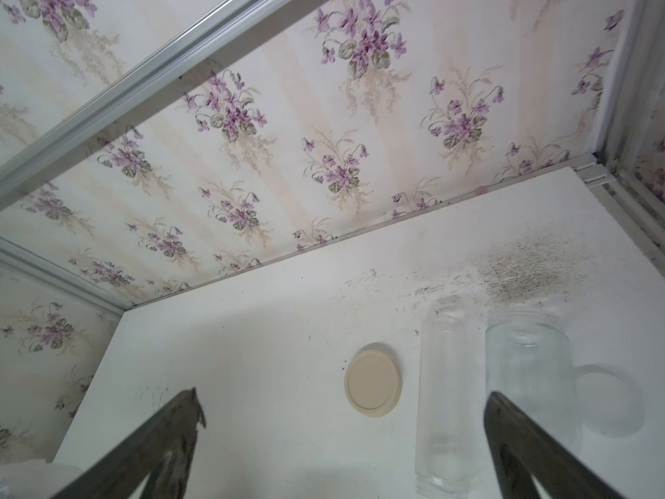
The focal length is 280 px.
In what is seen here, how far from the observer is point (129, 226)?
634mm

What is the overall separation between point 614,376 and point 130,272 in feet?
3.129

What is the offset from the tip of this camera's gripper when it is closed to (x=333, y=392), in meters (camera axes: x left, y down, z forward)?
(0.000, 0.151, 0.329)

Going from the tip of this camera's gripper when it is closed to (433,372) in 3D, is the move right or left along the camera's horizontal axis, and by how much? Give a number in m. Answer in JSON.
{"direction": "right", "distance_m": 0.135}

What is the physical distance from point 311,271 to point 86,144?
455 mm

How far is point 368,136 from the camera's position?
1.581ft

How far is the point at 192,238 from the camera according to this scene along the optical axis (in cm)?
66.2

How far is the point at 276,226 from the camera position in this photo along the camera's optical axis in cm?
63.0

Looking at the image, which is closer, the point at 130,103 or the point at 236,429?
the point at 130,103

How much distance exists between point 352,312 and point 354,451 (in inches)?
7.39

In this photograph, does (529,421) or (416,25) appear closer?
(529,421)

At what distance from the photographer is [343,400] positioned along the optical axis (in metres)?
0.412

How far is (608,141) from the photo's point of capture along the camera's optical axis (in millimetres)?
446

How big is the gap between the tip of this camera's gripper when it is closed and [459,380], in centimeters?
32.7

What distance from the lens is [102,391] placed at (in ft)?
2.203

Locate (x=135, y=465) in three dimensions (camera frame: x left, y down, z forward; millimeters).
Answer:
(48, 49, 70)

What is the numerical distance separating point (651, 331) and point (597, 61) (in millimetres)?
344

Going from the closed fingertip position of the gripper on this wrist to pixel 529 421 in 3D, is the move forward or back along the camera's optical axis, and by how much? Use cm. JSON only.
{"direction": "back", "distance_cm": 2.0}

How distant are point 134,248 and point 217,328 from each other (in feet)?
0.948

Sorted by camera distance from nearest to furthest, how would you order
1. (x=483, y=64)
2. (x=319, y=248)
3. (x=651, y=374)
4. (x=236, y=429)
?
(x=651, y=374) < (x=483, y=64) < (x=236, y=429) < (x=319, y=248)

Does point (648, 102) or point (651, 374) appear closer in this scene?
point (651, 374)

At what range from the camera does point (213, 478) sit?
1.430 ft

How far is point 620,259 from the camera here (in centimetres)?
35.0

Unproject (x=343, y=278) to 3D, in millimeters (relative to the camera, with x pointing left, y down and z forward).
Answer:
(-23, 51, 536)

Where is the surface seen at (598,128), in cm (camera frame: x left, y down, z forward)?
(-43.9, -18.6, 44.9)

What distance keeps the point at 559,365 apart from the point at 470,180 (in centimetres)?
32.8

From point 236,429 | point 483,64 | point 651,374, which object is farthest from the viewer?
point 236,429
